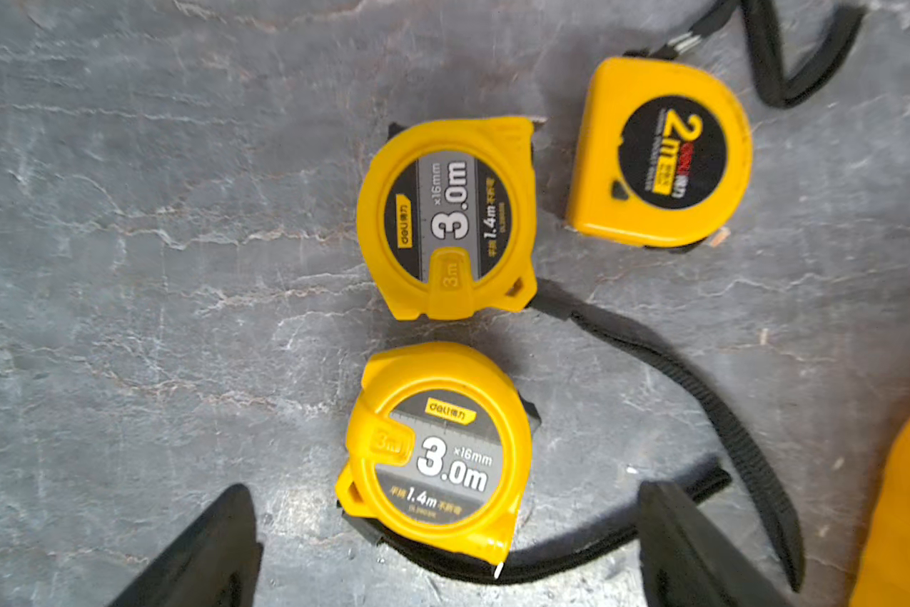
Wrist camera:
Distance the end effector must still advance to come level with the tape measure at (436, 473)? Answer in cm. 4.2 cm.
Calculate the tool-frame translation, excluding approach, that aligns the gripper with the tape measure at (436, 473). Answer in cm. 0.2 cm to the left / 4.0 cm down.
